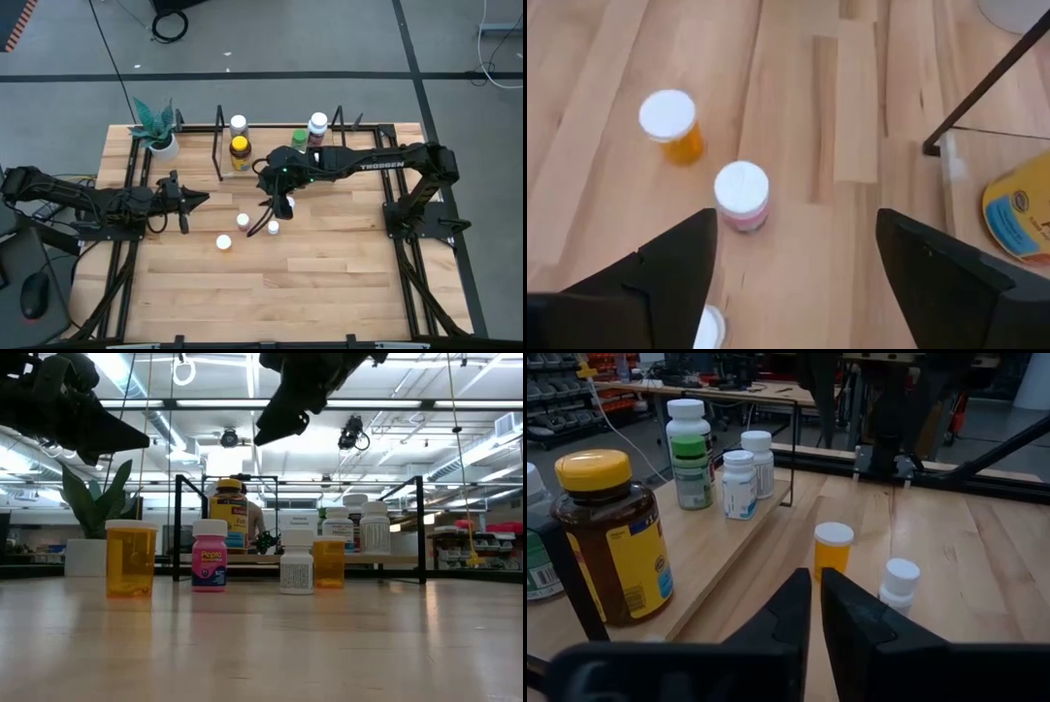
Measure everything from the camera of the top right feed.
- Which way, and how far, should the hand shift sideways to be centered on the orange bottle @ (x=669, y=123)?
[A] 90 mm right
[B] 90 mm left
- B
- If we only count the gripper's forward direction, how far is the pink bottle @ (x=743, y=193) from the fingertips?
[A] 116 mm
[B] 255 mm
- A
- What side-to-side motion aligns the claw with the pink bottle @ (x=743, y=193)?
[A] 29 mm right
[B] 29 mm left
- B
